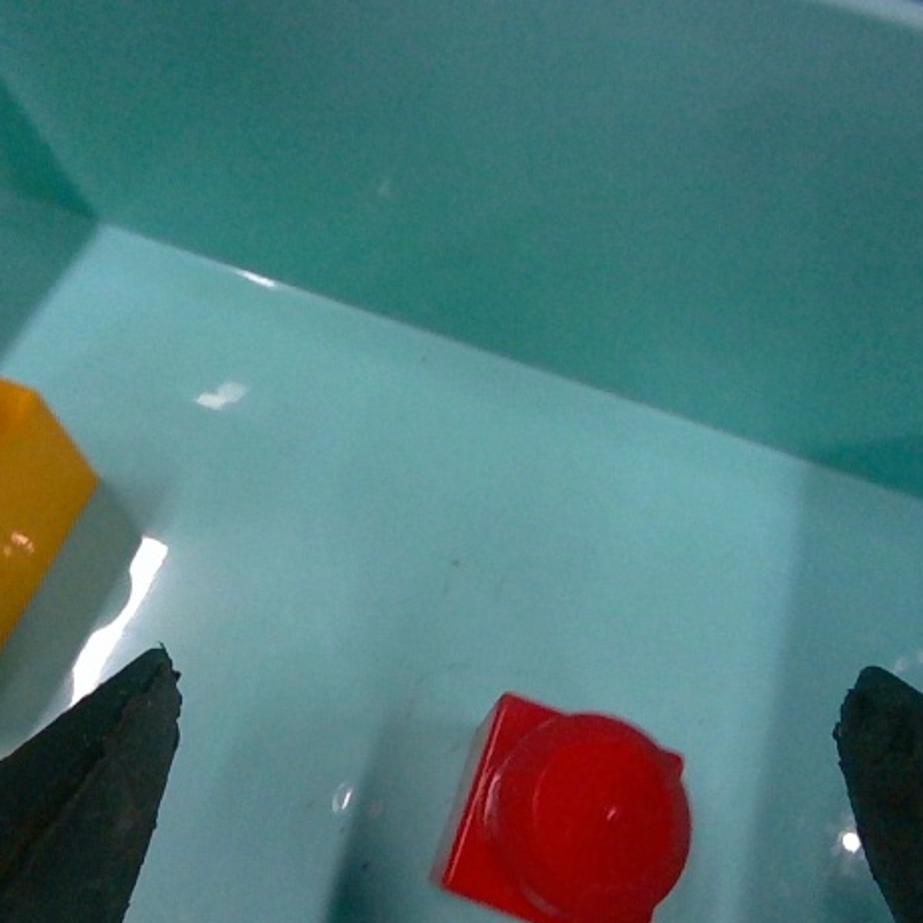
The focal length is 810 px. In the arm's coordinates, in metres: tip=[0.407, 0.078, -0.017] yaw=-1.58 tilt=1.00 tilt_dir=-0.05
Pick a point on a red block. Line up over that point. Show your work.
Red block: pixel (571, 819)
Where the gripper would land: (461, 763)
Offset right in the picture: about 0.010 m
Offset up in the picture: about -0.015 m
Picture right, in the arm's axes = (cos(yaw), sin(yaw)) = (cos(-1.58), sin(-1.58)) = (-0.009, -1.000)
Picture up, in the arm's axes = (-sin(yaw), cos(yaw)) = (1.000, -0.009)
Move = offset right * picture right + offset up * picture up = 0.010 * (-0.009, -1.000) + (-0.015) * (1.000, -0.009) = (-0.015, -0.010) m
New position = tip + move = (0.407, 0.078) + (-0.015, -0.010) = (0.392, 0.068) m
Length of the move = sqrt((-0.015)^2 + (-0.010)^2) = 0.018 m
Already lined up (within 0.02 m)? 0.018 < 0.02, so yes
